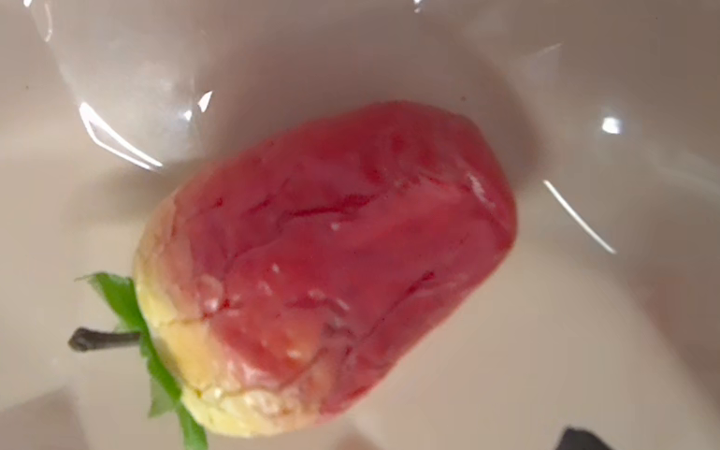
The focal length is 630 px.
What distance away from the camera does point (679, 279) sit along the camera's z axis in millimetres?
125

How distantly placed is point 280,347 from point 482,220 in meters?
0.041

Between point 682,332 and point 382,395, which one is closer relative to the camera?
point 682,332

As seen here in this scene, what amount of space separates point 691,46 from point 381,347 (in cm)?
6.9

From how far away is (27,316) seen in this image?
0.147 metres

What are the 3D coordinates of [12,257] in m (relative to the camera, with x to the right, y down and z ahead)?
(-0.084, 0.008, 0.143)

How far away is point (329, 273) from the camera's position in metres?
0.111

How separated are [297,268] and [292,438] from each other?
0.061m

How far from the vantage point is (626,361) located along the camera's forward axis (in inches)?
5.21

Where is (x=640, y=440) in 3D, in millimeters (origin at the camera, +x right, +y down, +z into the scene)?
(48, 34, 132)

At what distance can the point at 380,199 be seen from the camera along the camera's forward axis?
0.113 m

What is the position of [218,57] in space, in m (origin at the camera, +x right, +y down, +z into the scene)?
(-0.030, -0.034, 0.129)

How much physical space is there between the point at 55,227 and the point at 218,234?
0.193 ft

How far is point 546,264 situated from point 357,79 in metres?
0.051

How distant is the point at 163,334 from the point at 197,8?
6.1 cm

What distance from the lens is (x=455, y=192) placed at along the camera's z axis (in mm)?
116

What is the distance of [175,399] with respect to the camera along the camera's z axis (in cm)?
12.2

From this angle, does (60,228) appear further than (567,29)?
Yes

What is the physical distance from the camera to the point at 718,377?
123 millimetres

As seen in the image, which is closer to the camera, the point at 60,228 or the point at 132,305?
the point at 132,305

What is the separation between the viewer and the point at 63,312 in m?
0.149
